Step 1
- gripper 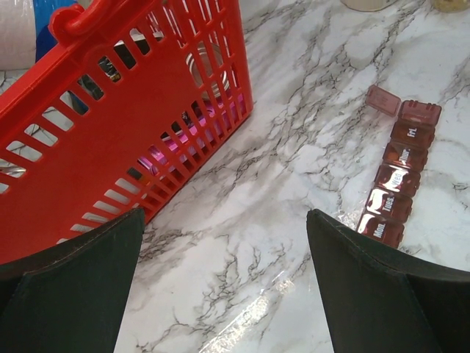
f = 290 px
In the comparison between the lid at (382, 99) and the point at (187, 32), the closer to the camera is the point at (187, 32).
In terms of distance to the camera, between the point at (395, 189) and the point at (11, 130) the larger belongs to the point at (395, 189).
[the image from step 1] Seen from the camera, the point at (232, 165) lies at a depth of 37.8 cm.
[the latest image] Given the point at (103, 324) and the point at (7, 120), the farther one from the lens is the point at (7, 120).
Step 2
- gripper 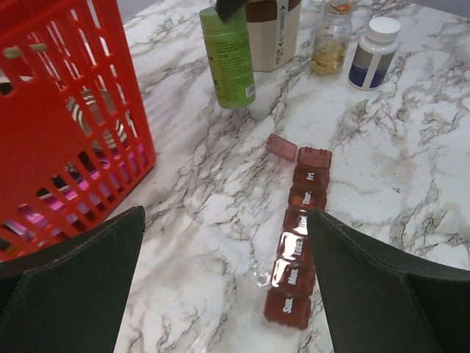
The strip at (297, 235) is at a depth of 28.8 cm.
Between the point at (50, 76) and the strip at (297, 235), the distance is 24.8 cm.
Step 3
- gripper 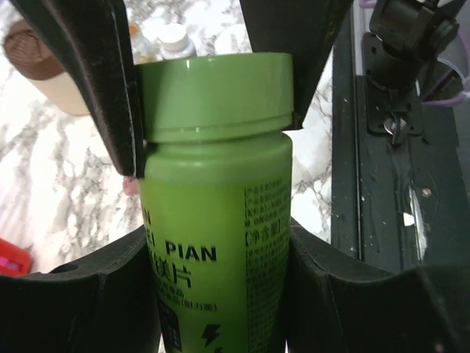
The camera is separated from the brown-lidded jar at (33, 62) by 36.1 cm.
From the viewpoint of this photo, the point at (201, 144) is 6.8 cm away.
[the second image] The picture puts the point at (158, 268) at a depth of 30.3 cm.
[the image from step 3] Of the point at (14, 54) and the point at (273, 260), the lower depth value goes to the point at (273, 260).
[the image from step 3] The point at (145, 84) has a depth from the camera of 6.6 cm.
